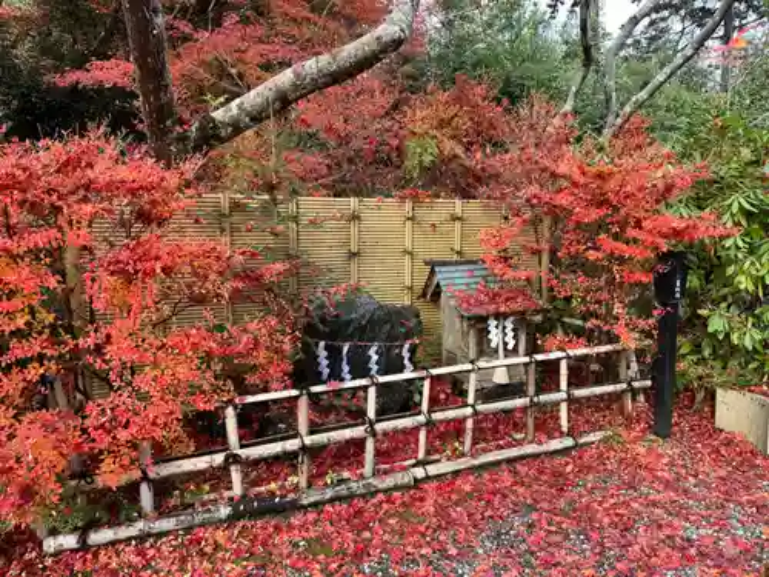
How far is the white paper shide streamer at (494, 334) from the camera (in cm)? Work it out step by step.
Opposite edges: (493, 317), (493, 348)
True span ≈ 33.7 cm
Span in the image = 348 - 317 = 31 px
Focal length ≈ 500 px
Depth = focal length · true span / span in the image = 500 · 33.7 / 31 = 543.5 cm
